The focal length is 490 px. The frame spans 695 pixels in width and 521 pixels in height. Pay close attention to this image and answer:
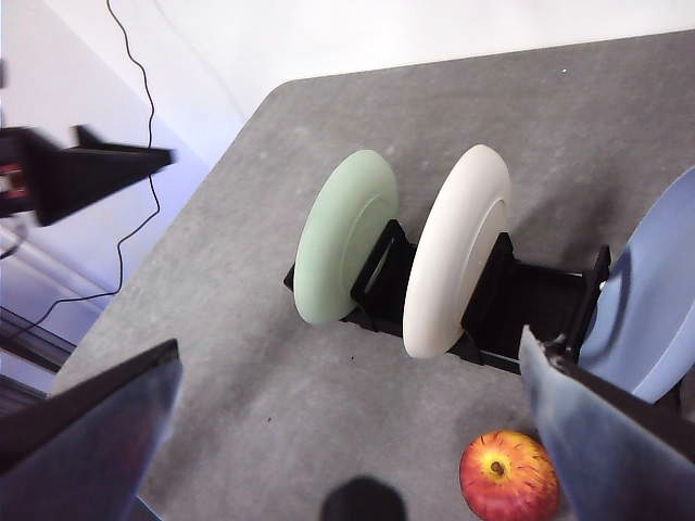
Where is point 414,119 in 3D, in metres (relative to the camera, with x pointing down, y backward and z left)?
(-0.220, -0.774, -0.092)

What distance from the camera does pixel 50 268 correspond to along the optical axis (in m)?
1.341

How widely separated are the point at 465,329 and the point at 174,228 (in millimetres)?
693

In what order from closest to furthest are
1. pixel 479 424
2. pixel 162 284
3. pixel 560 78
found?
pixel 479 424
pixel 560 78
pixel 162 284

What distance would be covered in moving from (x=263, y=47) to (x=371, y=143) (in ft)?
1.354

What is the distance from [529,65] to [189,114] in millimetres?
1036

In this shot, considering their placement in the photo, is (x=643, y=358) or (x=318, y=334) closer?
(x=643, y=358)

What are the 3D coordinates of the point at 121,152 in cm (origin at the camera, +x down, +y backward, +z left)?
(-6.6, -30.2, 14.4)

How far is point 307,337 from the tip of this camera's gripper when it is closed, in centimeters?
50.1

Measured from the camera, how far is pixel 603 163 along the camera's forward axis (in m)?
0.554

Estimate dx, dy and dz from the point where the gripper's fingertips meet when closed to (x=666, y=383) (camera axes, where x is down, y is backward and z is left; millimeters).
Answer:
(47, -152, -181)

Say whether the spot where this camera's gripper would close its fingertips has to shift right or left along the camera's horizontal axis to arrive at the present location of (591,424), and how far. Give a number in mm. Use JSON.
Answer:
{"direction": "right", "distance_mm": 43}

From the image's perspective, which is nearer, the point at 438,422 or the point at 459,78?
the point at 438,422

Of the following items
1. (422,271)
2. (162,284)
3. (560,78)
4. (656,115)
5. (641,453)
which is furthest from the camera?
(162,284)

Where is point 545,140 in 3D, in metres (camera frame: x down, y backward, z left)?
(-0.149, -0.616, -0.237)

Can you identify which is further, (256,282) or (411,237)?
(256,282)

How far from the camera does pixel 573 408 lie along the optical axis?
0.094 meters

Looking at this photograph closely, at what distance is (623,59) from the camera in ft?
2.059

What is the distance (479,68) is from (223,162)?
53.6cm

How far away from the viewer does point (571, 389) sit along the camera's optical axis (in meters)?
0.094

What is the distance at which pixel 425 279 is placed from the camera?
358mm

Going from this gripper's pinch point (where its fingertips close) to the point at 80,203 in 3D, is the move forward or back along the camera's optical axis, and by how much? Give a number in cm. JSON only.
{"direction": "forward", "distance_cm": 16.9}

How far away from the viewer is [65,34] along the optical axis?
1292mm

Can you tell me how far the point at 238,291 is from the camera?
746 mm

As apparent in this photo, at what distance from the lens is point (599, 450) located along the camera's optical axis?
8.7 centimetres

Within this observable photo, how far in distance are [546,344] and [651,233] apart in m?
0.128

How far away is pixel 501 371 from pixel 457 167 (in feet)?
0.708
